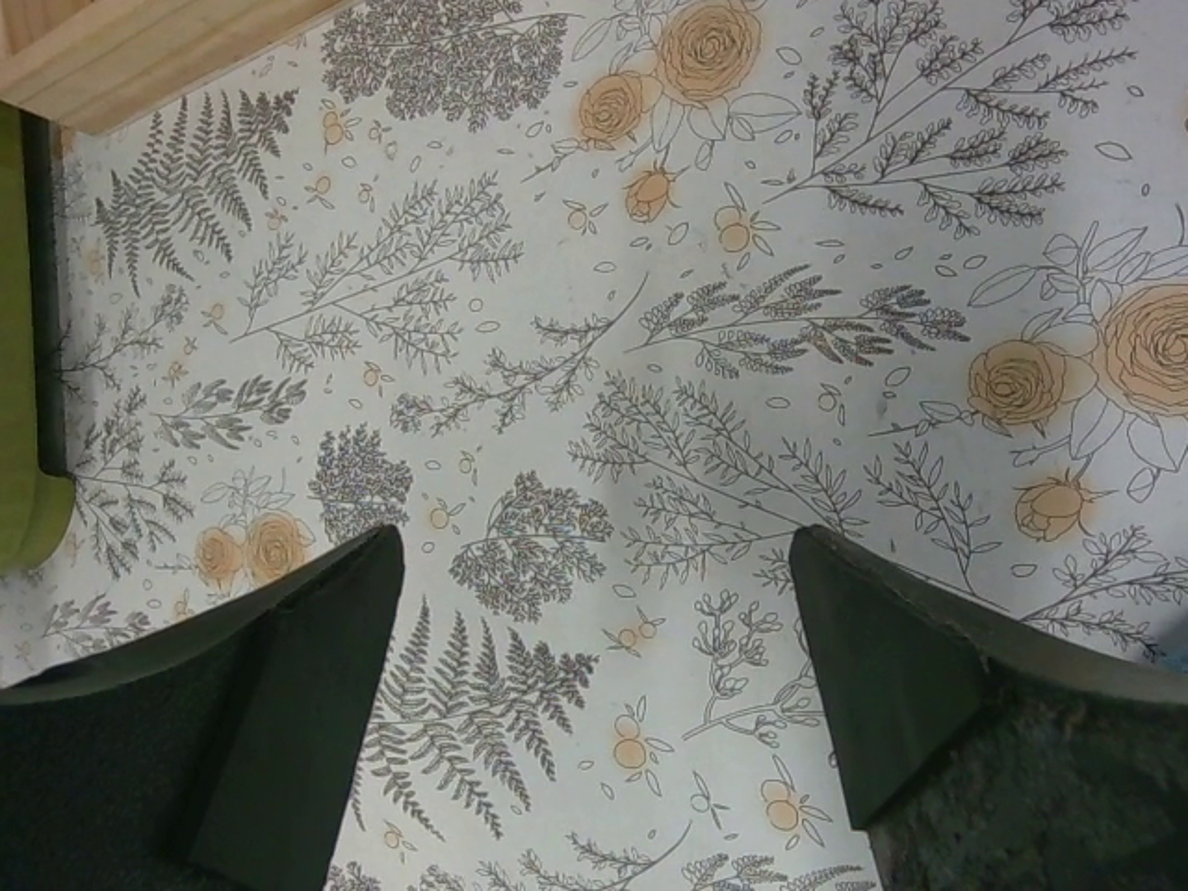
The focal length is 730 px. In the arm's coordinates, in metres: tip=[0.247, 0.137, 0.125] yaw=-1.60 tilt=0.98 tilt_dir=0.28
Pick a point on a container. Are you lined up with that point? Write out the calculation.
Container: at (19, 372)
Spot straight below the gripper: (740, 519)
Gap right in the picture: about -0.377 m
Gap up in the picture: about 0.074 m
Picture right, in the arm's axes = (cos(yaw), sin(yaw)) = (cos(-1.60), sin(-1.60)) = (-0.029, -1.000)
Picture up, in the arm's axes = (-sin(yaw), cos(yaw)) = (1.000, -0.029)
Move = gap right * picture right + gap up * picture up = -0.377 * (-0.029, -1.000) + 0.074 * (1.000, -0.029) = (0.085, 0.375) m
Target = tip + move = (0.247, 0.137) + (0.085, 0.375) = (0.332, 0.512) m
Length of the move = sqrt(0.085^2 + 0.375^2) = 0.385 m
Lined up (within 0.02 m)? 0.385 >= 0.02, so no
